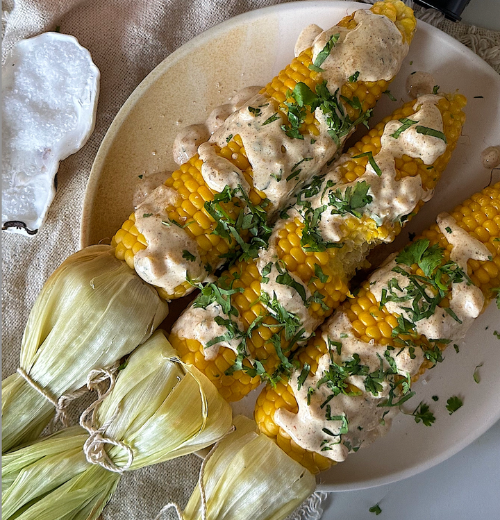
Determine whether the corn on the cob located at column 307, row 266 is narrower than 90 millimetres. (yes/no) yes
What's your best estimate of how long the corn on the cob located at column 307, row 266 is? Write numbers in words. one hundred eighty-five millimetres
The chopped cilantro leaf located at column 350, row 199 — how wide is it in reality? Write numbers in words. sixteen millimetres
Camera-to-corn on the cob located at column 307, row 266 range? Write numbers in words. three hundred eighty-five millimetres
